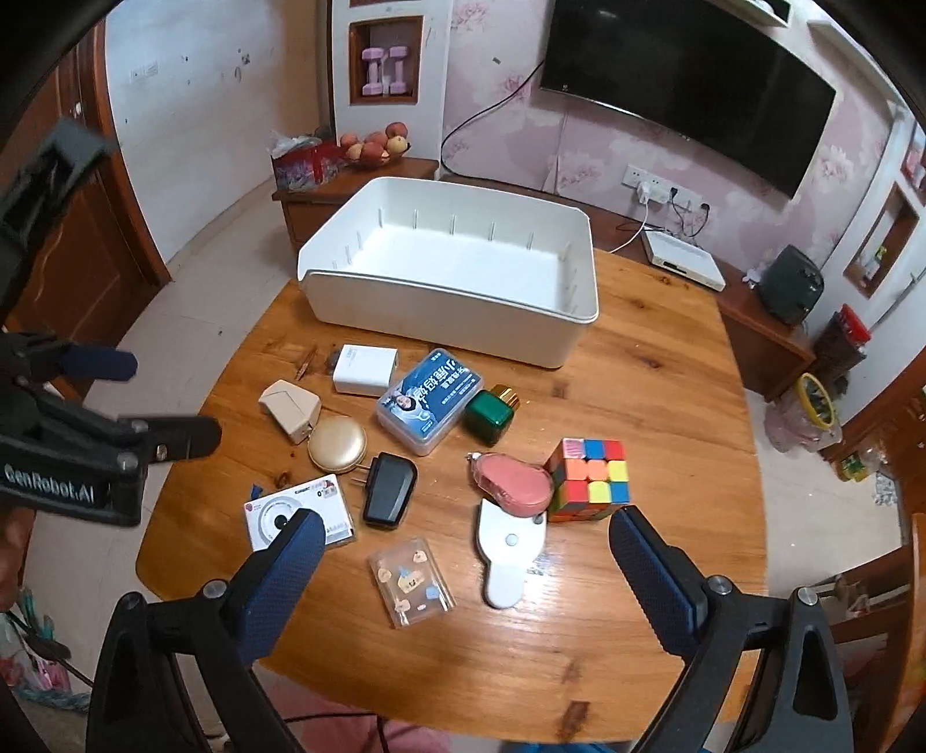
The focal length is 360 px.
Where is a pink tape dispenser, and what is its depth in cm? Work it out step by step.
Position in the image: (522, 487)
Opposite edges: (471, 471), (551, 500)
Span in pixels = √((551 − 471)² + (500 − 471)²) = 85 px
Physical span ≈ 6.9 cm
Distance = focal length × physical span ÷ span in pixels = 360 × 6.9 ÷ 85 = 29.2 cm
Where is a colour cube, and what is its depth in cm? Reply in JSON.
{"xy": [586, 469], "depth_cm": 25.4}
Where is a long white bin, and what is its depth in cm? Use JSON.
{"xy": [470, 267], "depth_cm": 44.5}
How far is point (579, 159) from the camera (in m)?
1.054
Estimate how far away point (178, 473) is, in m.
0.264
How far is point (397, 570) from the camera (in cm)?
22.9
